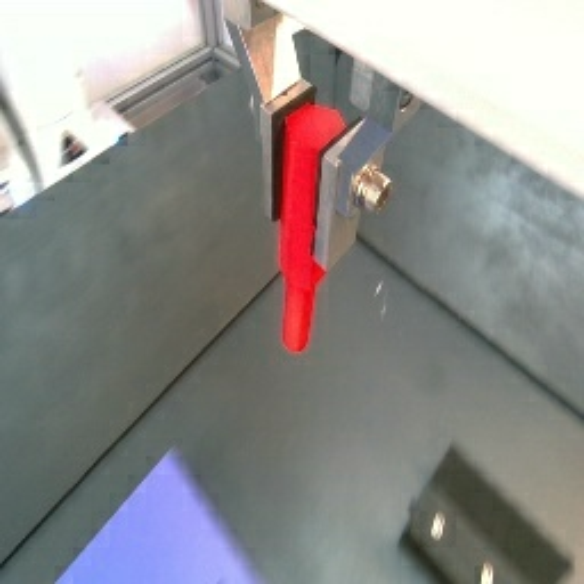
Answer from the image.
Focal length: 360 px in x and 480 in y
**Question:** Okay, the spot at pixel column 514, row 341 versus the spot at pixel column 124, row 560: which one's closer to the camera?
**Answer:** spot at pixel column 124, row 560

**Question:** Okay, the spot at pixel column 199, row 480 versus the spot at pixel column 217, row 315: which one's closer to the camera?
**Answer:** spot at pixel column 199, row 480

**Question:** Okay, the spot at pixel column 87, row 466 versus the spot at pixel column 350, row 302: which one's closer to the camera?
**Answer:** spot at pixel column 87, row 466

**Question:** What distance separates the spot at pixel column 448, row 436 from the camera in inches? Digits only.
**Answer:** 15.9

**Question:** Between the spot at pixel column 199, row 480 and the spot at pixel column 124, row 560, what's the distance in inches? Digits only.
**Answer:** 3.8

